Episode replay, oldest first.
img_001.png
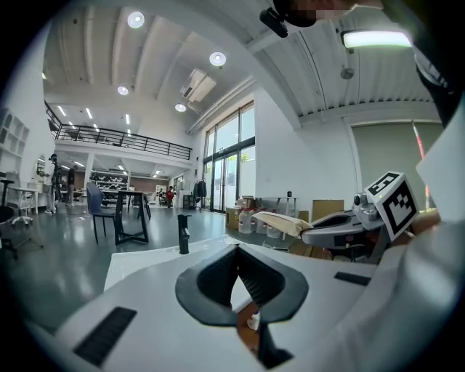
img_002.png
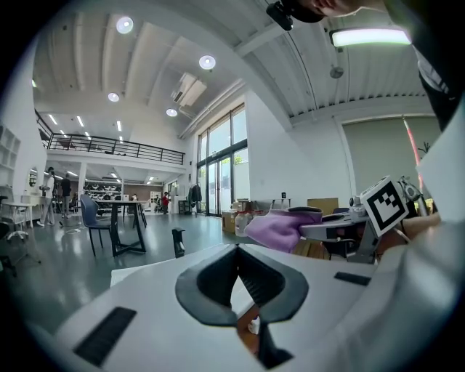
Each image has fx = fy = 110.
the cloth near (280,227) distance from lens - 0.21 m.
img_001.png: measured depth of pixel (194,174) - 5.71 m.
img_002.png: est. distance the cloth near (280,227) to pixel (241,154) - 3.69 m.
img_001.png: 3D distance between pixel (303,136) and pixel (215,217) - 3.57 m.
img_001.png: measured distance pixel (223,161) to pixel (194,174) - 2.15 m.
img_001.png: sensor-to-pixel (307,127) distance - 2.00 m.
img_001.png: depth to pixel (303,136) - 2.07 m.
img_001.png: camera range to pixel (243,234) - 2.11 m.
